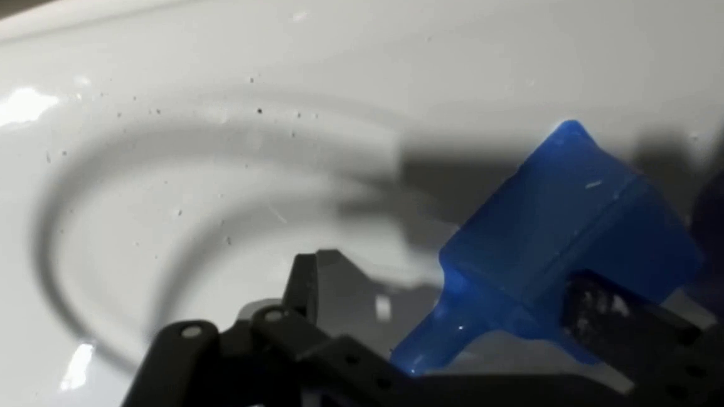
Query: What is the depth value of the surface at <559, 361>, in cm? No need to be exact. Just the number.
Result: 22
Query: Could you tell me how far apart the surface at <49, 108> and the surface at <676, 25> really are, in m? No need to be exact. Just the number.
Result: 0.23
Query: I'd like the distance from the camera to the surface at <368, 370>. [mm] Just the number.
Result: 87
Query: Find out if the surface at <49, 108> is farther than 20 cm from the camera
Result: No
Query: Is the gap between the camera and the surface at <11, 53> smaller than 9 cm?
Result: No
